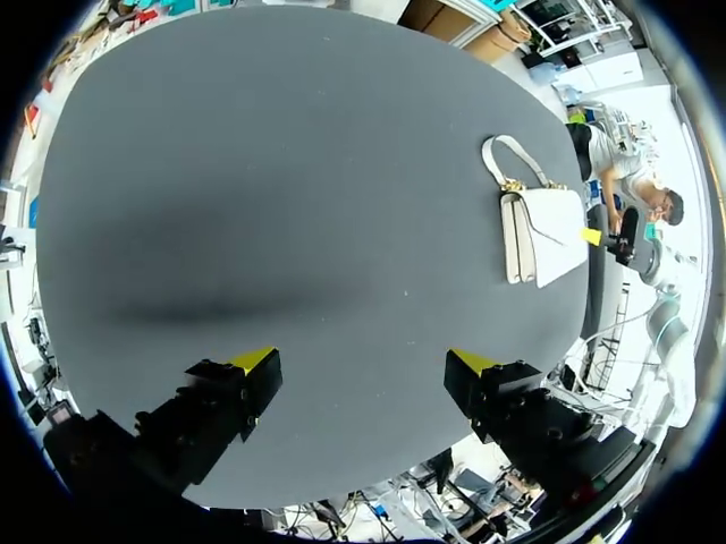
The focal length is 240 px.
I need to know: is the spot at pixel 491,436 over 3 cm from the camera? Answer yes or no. yes
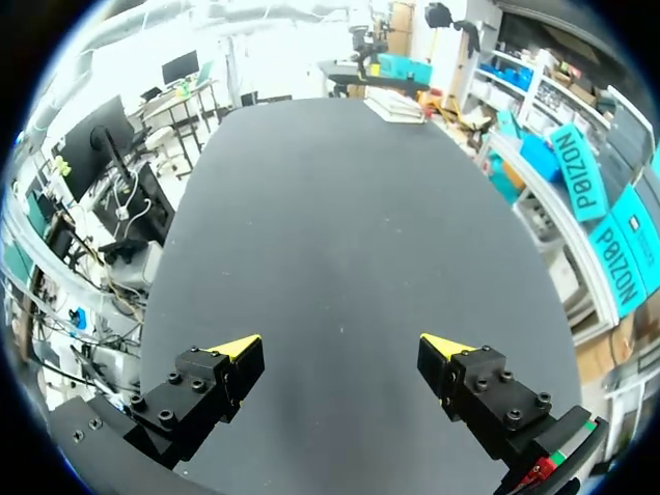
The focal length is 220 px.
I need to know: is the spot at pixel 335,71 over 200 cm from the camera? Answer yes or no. no
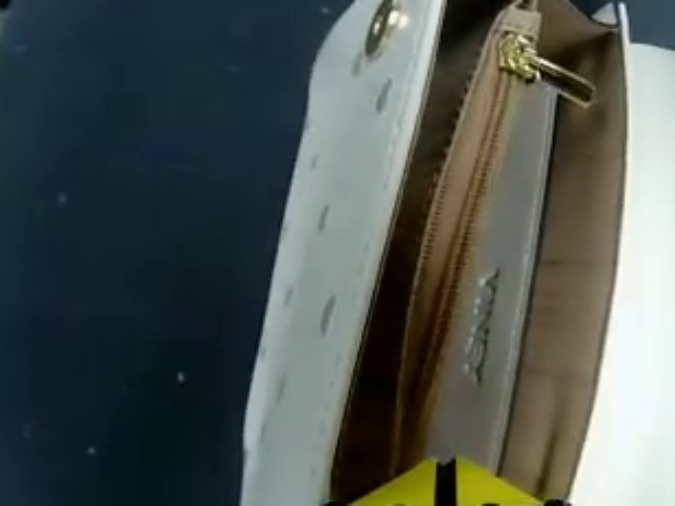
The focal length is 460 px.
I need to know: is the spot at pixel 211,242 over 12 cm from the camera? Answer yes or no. yes
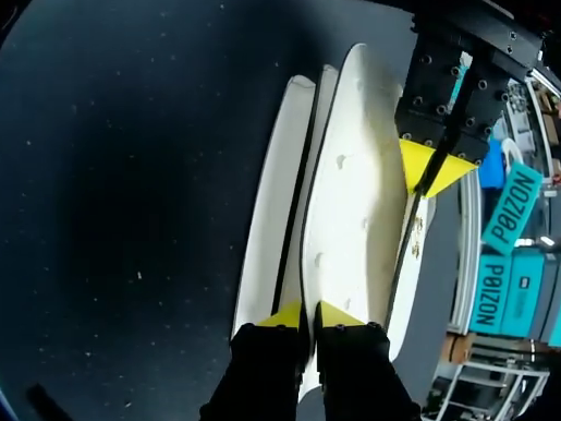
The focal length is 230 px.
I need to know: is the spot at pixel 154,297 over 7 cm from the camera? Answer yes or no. yes
